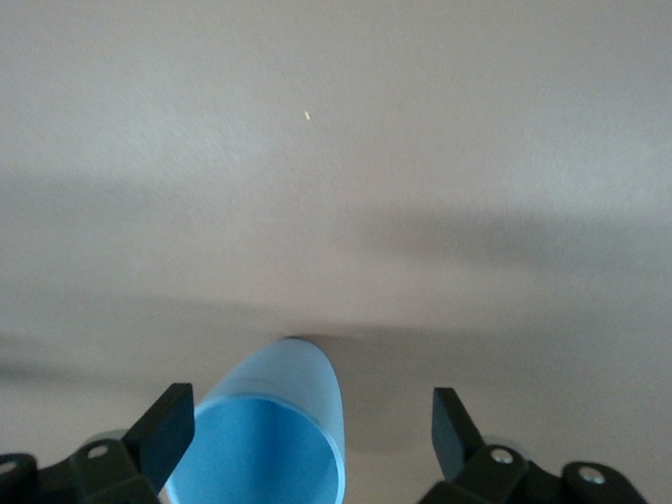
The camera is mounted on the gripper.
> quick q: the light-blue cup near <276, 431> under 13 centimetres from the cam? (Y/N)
N
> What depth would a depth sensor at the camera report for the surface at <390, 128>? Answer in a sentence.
The z-distance from the camera to the surface at <390, 128> is 24.5 centimetres.
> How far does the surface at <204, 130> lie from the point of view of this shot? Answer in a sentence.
The distance between the lens and the surface at <204, 130> is 25.0 centimetres.
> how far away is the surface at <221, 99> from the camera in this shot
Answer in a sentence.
Looking through the camera, the surface at <221, 99> is about 24.6 centimetres away.
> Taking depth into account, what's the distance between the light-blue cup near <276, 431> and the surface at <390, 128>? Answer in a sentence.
In the real scene, the light-blue cup near <276, 431> and the surface at <390, 128> are separated by 19.9 centimetres, point to point.
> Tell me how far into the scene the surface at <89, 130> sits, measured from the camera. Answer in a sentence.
The surface at <89, 130> has a depth from the camera of 25.3 centimetres.
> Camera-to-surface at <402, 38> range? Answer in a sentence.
The distance from the camera to the surface at <402, 38> comes out to 23.6 centimetres.
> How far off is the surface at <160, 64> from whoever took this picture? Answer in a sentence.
In this image, the depth of the surface at <160, 64> is roughly 24.4 centimetres.
